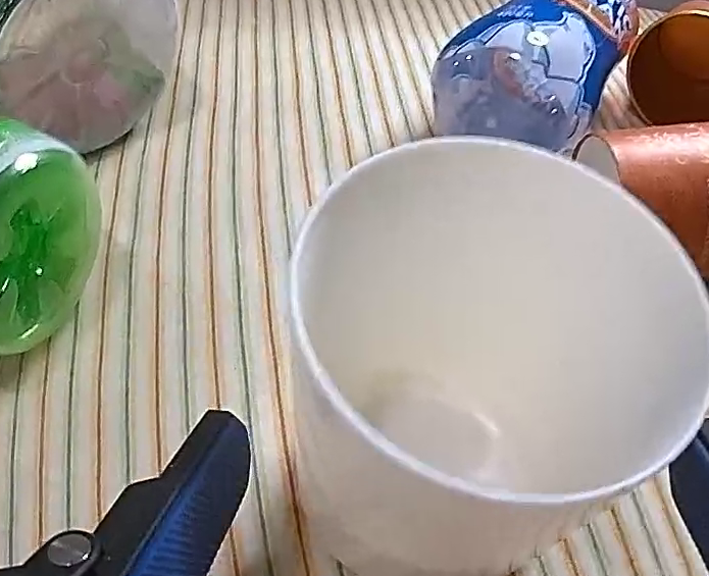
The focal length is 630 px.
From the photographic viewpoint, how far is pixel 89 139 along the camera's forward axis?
8.75 inches

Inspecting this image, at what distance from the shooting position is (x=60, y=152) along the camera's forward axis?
6.20 inches

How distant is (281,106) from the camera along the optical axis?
0.26m

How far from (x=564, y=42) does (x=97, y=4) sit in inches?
6.64

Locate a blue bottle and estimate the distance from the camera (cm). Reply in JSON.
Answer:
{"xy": [534, 69], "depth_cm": 20.5}

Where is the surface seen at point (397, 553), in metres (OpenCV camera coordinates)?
(0.007, 0.051, 0.114)

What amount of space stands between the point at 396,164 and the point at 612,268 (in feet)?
0.16

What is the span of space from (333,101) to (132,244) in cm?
11.2

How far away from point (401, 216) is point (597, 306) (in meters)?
0.05

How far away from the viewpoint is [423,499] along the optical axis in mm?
83

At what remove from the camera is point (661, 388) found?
0.10m

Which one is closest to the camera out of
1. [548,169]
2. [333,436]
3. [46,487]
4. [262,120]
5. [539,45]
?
[333,436]

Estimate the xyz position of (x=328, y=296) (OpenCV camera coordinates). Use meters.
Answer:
(-0.005, 0.002, 0.118)

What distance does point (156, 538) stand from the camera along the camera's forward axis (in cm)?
8.0

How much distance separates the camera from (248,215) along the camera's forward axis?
0.22 meters

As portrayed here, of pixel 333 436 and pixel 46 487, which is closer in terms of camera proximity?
pixel 333 436

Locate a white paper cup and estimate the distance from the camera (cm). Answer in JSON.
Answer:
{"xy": [501, 366], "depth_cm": 15.9}

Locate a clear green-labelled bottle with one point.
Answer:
(63,51)

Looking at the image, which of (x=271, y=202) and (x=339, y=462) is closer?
(x=339, y=462)

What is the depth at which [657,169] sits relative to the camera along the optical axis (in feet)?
0.61
